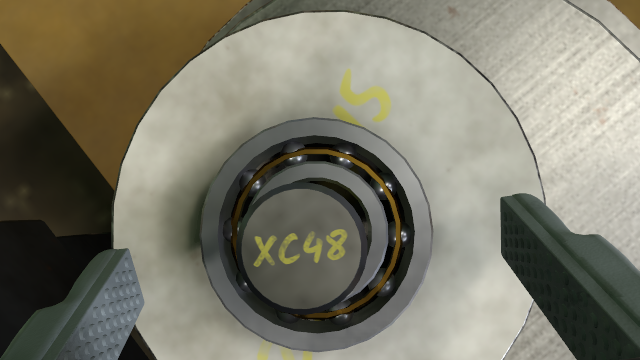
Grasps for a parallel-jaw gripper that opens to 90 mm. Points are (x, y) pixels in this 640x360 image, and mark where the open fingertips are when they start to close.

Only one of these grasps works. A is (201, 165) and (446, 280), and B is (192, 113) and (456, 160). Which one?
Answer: A

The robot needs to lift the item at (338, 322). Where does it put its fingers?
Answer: [[217, 141], [419, 322]]

